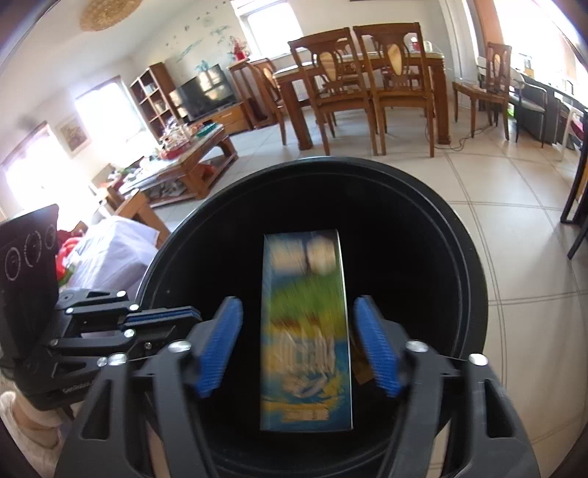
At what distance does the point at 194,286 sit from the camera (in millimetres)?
219

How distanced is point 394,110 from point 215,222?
2.65 meters

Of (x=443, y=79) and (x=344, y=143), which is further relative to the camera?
(x=344, y=143)

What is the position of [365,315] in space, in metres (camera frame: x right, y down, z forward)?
(0.034, 0.033, 0.103)

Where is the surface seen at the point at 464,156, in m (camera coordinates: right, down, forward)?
(1.254, -0.672, 1.239)

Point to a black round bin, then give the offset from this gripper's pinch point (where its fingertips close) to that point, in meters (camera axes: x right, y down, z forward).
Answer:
[474, 279], offset (0.110, -0.016, -0.021)

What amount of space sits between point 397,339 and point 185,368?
0.271 ft

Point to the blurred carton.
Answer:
(305,331)

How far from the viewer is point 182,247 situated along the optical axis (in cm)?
21.4

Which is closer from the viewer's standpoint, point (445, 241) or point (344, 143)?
point (445, 241)

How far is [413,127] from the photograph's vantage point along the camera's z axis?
169.0cm

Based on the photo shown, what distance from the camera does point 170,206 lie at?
2.13 meters

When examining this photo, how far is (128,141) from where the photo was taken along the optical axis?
2939mm

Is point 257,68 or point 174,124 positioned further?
point 174,124

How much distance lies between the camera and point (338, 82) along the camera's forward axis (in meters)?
1.23

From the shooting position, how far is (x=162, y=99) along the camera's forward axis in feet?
9.42

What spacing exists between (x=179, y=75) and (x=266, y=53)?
1629 mm

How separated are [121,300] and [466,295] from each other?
252mm

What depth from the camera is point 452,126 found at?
154.5 cm
